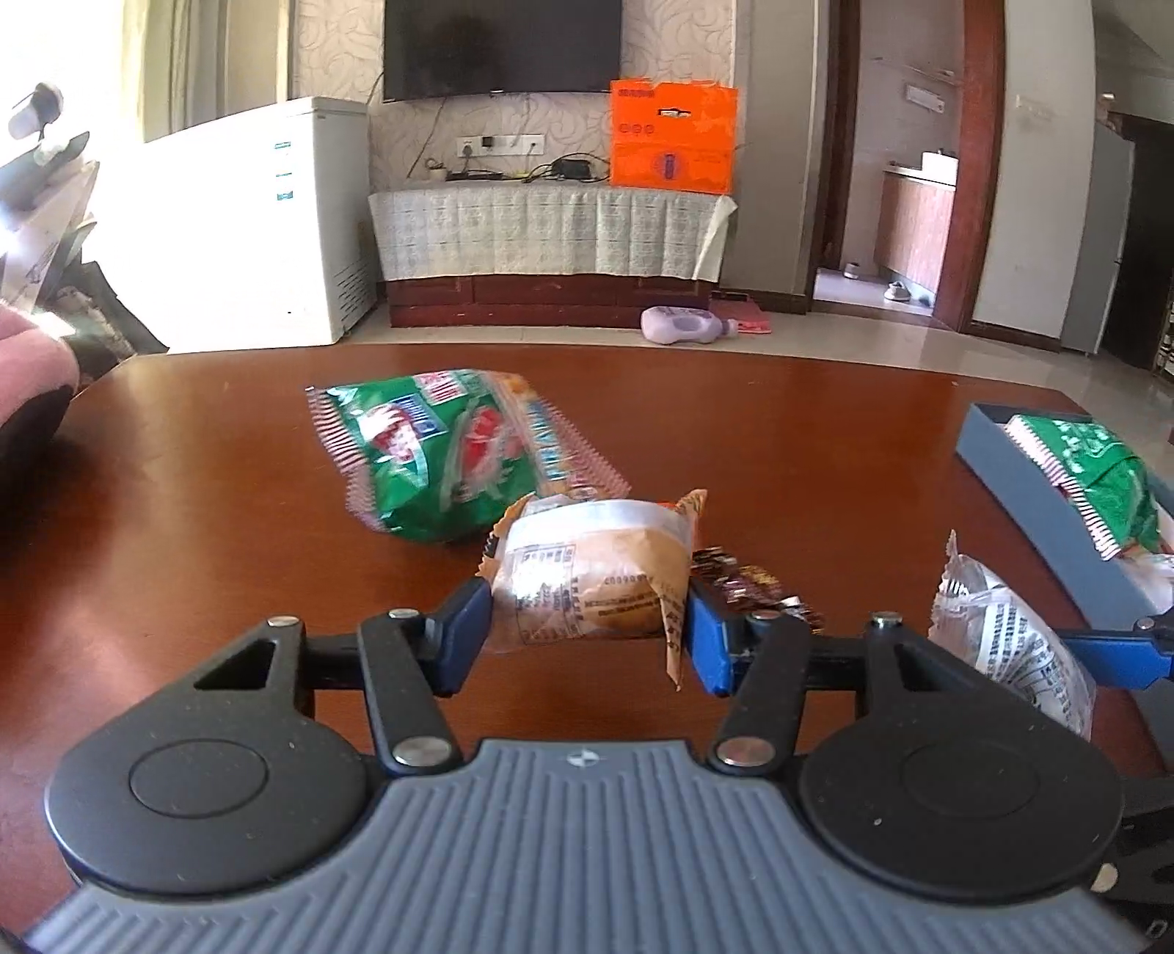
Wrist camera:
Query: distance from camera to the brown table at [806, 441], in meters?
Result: About 0.340m.
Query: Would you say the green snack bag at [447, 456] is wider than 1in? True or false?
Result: True
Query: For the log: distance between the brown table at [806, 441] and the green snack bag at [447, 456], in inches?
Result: Just about 9.2in.
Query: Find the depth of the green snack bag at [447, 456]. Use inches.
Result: Roughly 8.9in.
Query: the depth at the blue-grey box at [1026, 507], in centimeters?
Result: It's 25.2cm away.
